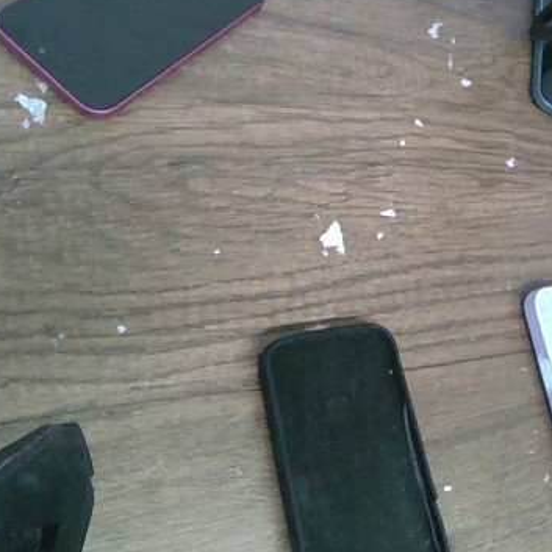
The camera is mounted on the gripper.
Would the phone at (107,28) mostly fit inside a crop of the image's right half?

no

To set a cup down right next to the phone at (107,28), which side of the image should it go on, right or left?

left

